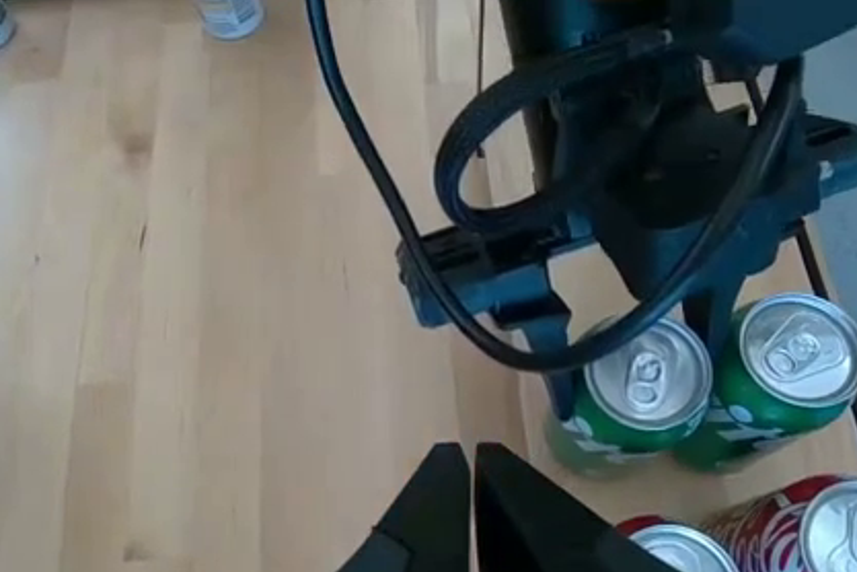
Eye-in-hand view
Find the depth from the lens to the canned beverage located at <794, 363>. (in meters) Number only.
0.290

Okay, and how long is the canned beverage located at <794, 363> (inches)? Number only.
3.3

